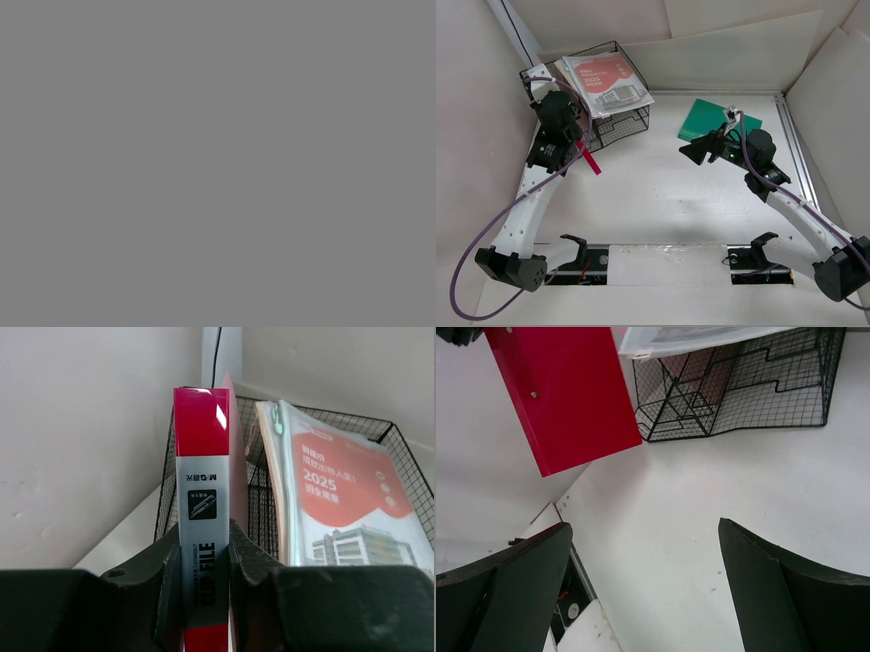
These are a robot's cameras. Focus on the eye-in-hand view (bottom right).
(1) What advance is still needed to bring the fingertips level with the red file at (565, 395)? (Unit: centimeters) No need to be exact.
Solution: 26 cm
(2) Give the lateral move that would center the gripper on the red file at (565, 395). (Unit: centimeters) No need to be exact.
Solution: left 12 cm
